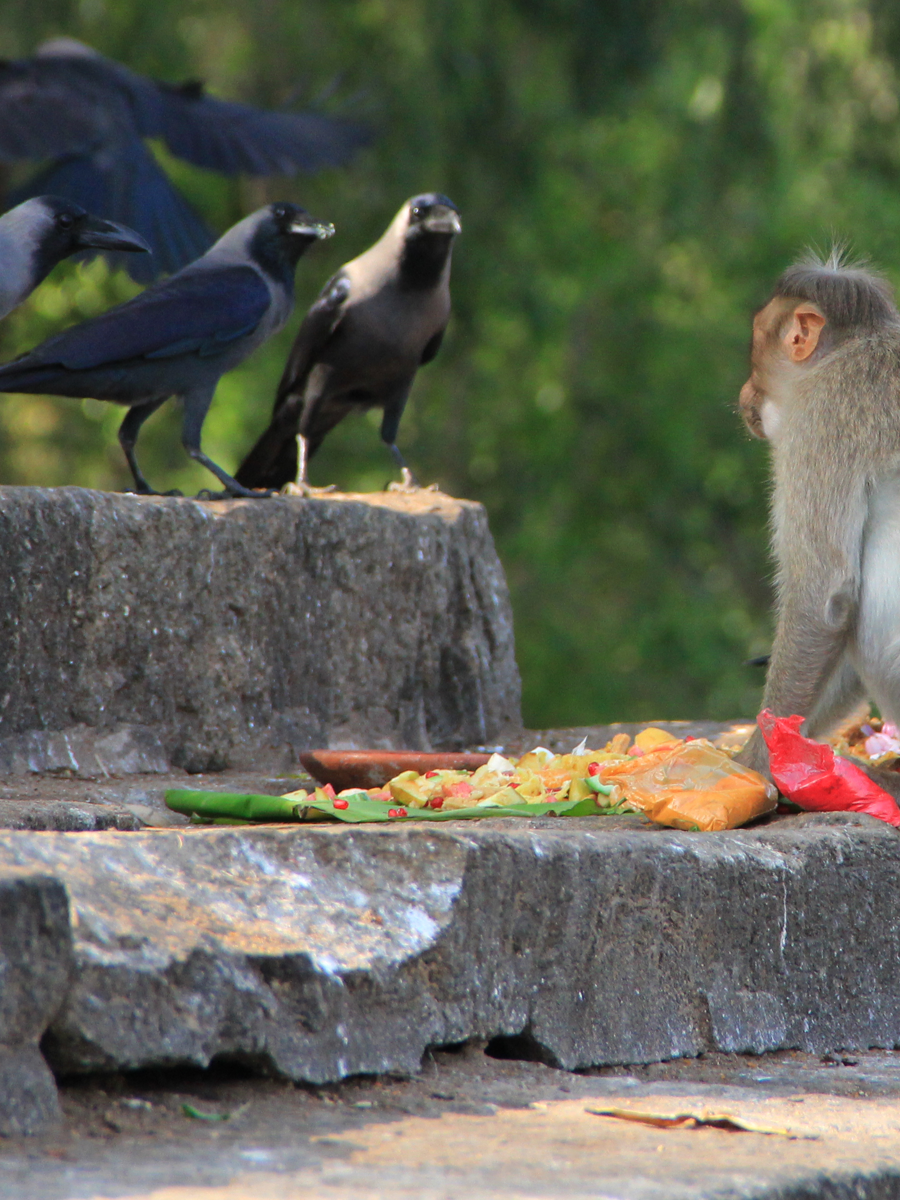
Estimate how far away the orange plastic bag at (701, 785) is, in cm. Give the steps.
Edges: (603, 776), (776, 805)
Physical size ≈ 34.4 cm
Size in pixels = √((776 − 603)² + (805 − 776)²) = 175 px
Focal length ≈ 4650 px
Distance = focal length × physical size / size in pixels = 4650 × 34.4 / 175 = 914.1 cm
